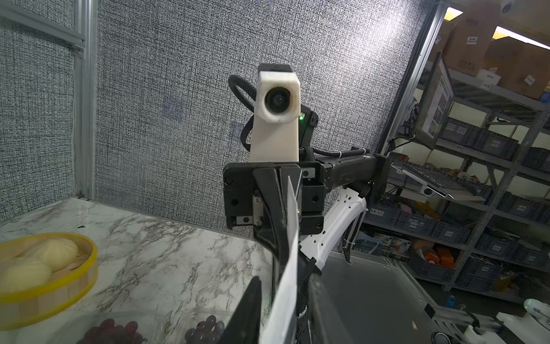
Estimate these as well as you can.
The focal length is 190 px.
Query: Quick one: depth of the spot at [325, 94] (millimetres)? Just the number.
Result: 642
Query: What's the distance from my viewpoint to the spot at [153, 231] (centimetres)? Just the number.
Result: 59
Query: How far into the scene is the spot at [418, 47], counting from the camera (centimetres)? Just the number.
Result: 61
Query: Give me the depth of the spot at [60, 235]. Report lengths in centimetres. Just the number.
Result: 40
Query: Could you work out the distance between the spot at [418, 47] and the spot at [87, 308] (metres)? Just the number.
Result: 1.03
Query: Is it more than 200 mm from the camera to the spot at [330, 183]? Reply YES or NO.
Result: YES.
